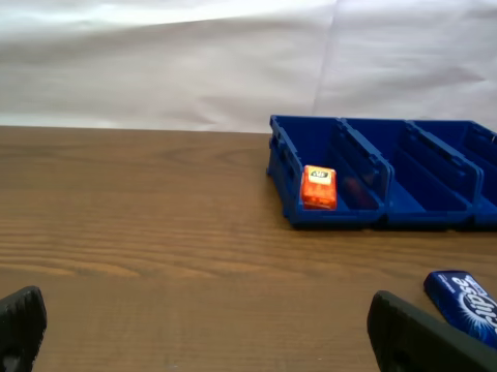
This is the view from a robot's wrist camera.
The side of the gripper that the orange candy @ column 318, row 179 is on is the right.
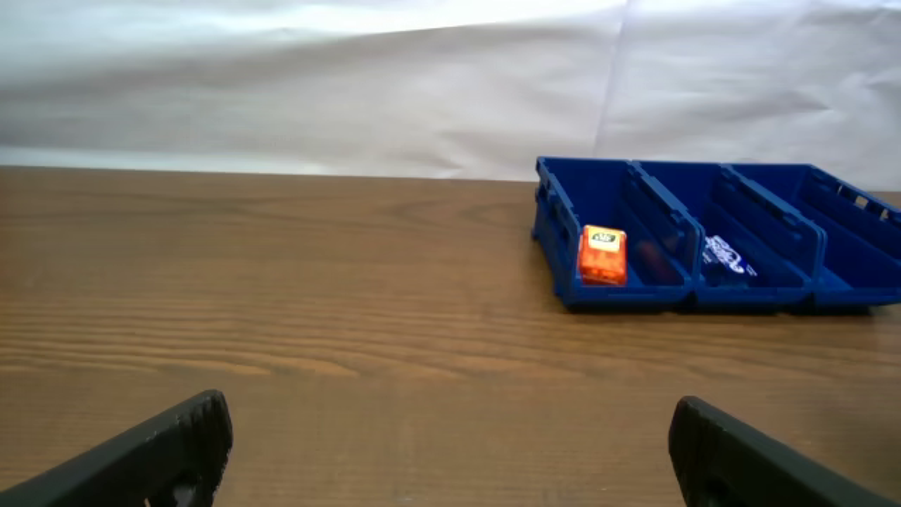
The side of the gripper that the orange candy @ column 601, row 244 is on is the right.
